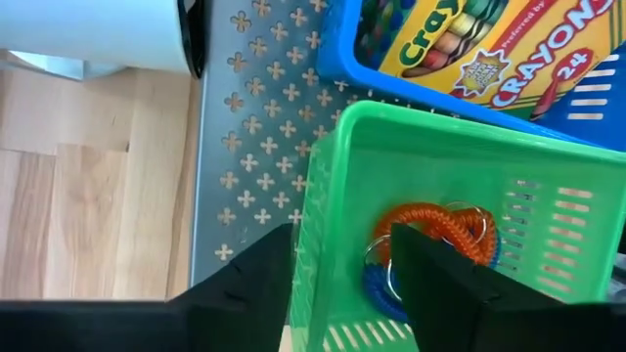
measured fingertip distance to the crayon box located at (489, 44) - 94mm
